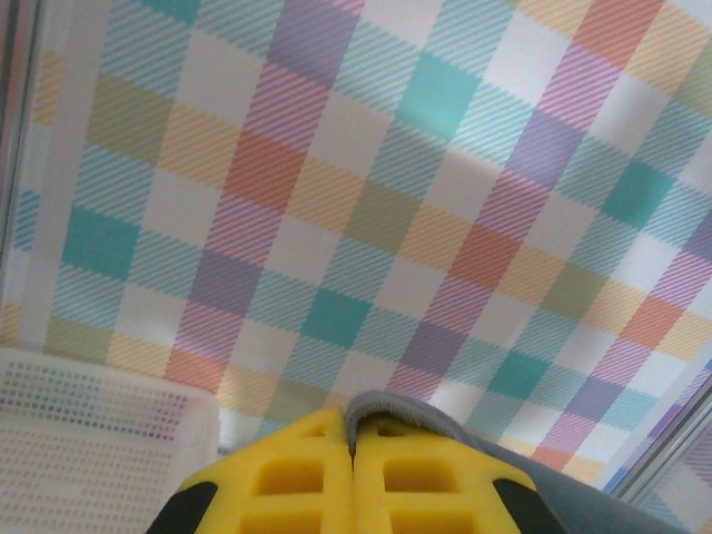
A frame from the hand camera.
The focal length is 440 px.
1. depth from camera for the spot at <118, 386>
0.656 m
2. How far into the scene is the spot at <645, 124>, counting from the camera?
0.610 m
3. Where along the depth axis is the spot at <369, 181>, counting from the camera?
0.602 m
